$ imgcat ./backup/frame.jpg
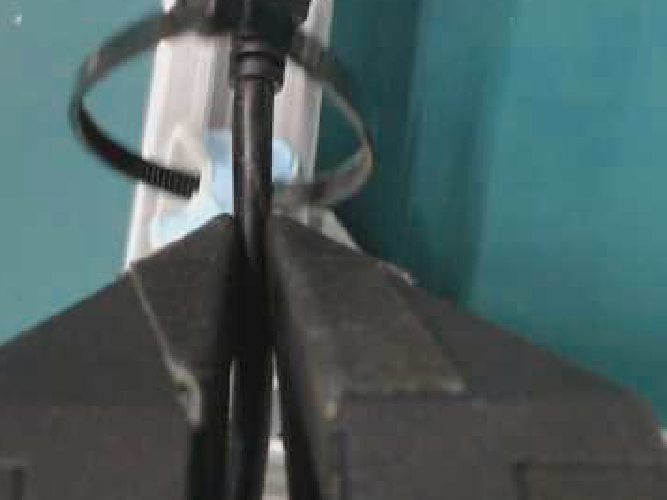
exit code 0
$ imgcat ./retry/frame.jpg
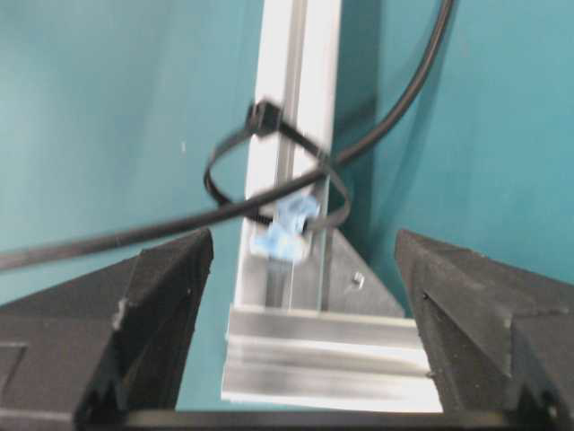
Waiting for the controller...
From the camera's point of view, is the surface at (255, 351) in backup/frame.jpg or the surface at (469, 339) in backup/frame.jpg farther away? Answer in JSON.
{"estimate": "surface at (255, 351) in backup/frame.jpg"}

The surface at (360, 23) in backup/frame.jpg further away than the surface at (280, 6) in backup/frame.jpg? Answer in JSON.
{"estimate": true}

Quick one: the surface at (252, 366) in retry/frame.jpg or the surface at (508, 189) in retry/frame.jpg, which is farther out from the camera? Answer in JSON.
{"estimate": "surface at (508, 189) in retry/frame.jpg"}

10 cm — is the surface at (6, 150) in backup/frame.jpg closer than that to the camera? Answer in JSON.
{"estimate": false}

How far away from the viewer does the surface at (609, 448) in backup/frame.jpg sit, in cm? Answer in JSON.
{"estimate_cm": 8.7}

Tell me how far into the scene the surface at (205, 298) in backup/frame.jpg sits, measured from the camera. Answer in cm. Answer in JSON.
{"estimate_cm": 11.9}

